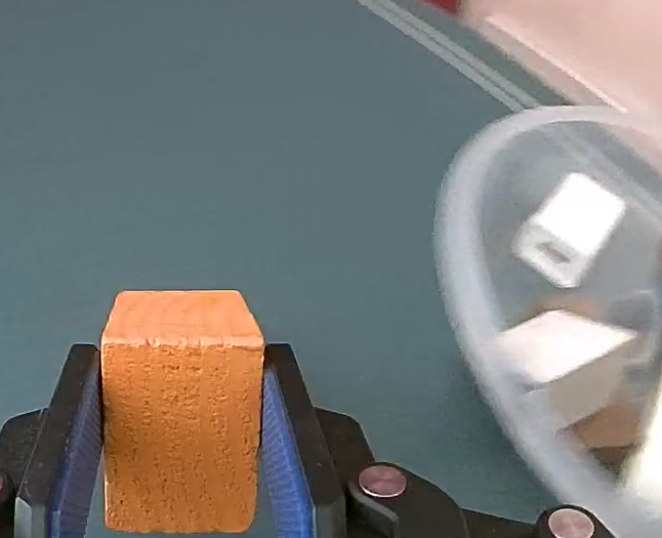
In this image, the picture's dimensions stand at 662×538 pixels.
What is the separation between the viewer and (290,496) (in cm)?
9.2

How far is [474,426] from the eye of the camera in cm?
20.4

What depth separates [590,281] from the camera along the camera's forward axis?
0.862 feet

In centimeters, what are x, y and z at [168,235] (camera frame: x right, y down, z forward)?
(-6.0, -1.2, 23.0)

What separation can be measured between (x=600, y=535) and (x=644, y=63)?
872mm

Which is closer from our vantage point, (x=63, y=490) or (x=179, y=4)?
(x=63, y=490)

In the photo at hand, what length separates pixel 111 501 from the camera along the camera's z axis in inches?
4.68

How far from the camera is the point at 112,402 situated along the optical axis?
0.12 m

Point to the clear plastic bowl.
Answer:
[492, 380]

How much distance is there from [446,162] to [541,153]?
0.05 meters

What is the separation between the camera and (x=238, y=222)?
0.794 ft

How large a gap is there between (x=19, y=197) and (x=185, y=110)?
3.63 inches

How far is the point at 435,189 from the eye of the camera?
28.1 cm

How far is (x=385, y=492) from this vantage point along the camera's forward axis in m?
0.09

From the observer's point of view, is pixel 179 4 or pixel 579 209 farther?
pixel 179 4

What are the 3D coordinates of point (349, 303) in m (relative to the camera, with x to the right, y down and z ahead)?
(0.007, 0.012, 0.227)

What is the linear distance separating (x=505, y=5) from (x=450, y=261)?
2.846 ft

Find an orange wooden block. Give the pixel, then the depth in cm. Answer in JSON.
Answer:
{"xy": [179, 437], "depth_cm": 11.8}
